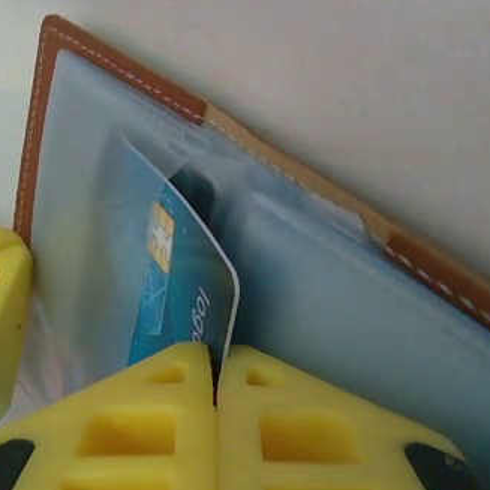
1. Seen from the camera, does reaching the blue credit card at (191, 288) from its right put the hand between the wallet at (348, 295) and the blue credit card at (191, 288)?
yes
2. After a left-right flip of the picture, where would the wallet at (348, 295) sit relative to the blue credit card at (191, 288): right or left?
left
